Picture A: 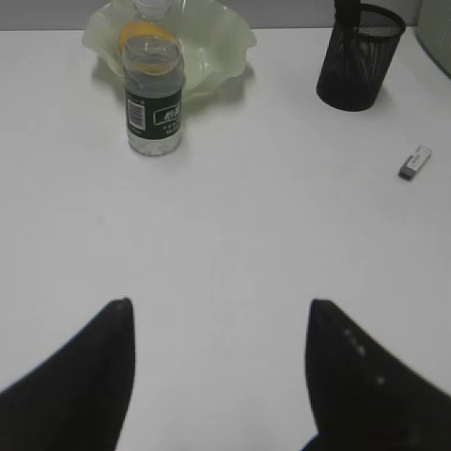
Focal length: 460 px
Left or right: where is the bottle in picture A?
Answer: Left.
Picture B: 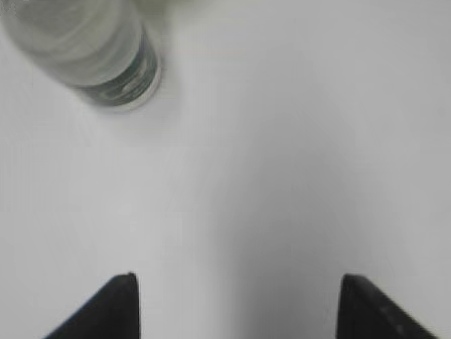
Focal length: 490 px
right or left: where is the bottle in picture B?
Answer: Left.
